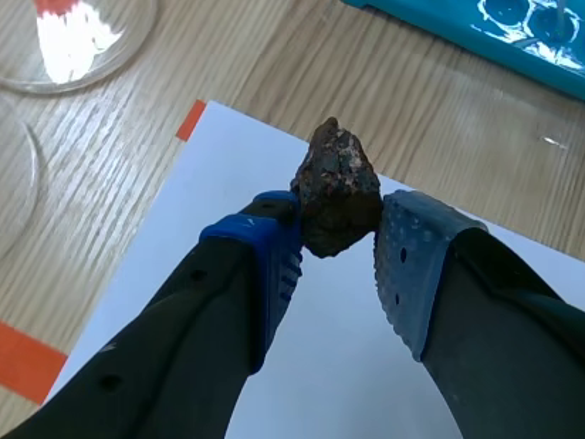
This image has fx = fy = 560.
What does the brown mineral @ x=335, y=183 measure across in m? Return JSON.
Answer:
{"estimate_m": 0.022}
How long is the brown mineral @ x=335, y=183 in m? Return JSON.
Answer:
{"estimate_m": 0.036}
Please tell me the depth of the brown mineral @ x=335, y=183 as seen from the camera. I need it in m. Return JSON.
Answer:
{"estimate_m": 0.143}
